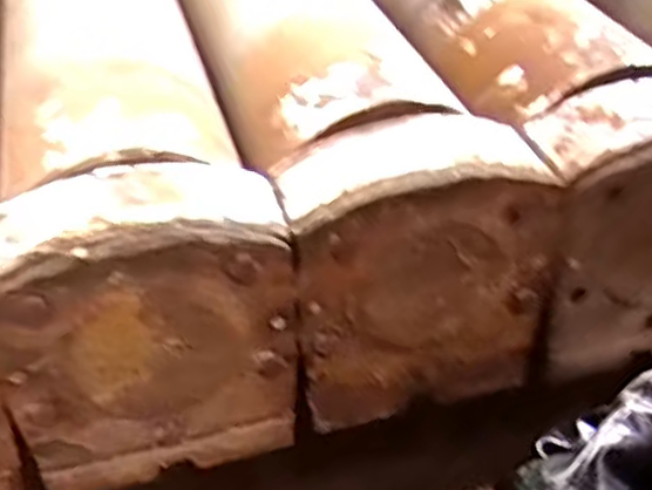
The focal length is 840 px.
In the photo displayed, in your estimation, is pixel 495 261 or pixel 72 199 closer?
pixel 72 199

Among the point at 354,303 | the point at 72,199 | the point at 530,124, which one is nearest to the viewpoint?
the point at 72,199

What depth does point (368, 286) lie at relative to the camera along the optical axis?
481 mm

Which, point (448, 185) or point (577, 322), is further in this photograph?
point (577, 322)

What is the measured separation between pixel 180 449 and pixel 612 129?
0.325 m

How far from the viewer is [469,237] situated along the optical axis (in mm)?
480

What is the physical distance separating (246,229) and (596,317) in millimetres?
264

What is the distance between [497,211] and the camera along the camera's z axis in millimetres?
477

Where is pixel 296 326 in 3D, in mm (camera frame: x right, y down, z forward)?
(-17, 47, 485)

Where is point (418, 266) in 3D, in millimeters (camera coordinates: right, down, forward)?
(52, 12, 480)

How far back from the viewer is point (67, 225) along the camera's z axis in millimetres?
426

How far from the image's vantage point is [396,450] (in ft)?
2.733

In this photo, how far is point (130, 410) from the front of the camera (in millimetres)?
474

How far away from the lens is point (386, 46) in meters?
0.631

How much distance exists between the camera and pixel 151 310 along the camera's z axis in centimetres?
43.5

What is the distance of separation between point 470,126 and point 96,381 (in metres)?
0.270

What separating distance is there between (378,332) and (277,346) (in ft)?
0.203

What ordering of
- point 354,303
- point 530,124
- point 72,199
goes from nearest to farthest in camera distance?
point 72,199, point 354,303, point 530,124

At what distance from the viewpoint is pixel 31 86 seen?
21.66 inches

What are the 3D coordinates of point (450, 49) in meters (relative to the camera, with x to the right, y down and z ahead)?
(0.097, -0.152, 0.650)

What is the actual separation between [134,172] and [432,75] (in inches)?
9.60

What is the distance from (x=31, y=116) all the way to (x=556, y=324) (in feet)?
1.202

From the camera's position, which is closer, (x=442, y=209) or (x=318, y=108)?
(x=442, y=209)
